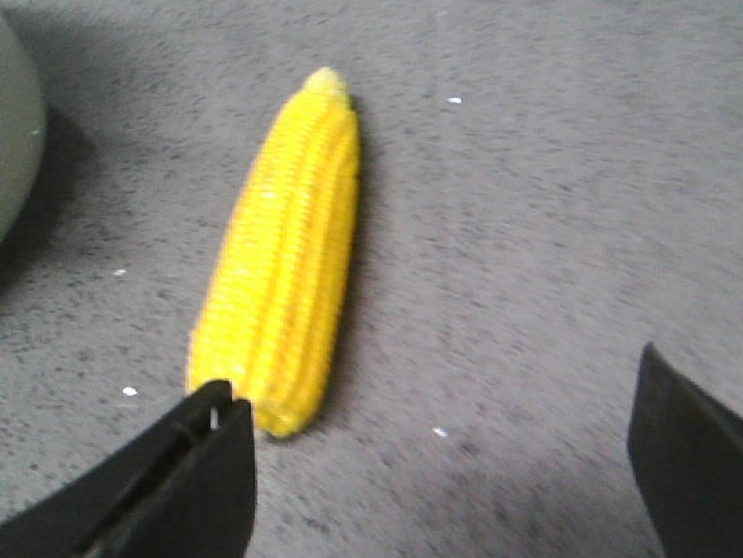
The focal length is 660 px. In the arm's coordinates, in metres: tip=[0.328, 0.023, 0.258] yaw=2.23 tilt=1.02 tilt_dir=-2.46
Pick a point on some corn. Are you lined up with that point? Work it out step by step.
Corn: at (263, 336)
Spot straight below the gripper: below the image
Gap right in the image ~ -0.066 m
Gap up in the image ~ 0.070 m
Image right, in the arm's axes = (cos(yaw), sin(yaw)) = (cos(2.23), sin(2.23)) = (-0.612, 0.790)
Image up, in the arm's axes = (-sin(yaw), cos(yaw)) = (-0.790, -0.612)
Move = gap right * image right + gap up * image up = -0.066 * (-0.612, 0.790) + 0.070 * (-0.790, -0.612) = (-0.015, -0.095) m
New position = tip + move = (0.328, 0.023) + (-0.015, -0.095) = (0.313, -0.072) m
Length of the move = sqrt((-0.015)**2 + (-0.095)**2) = 0.096 m
Lined up (within 0.02 m)? 0.096 >= 0.02, so no
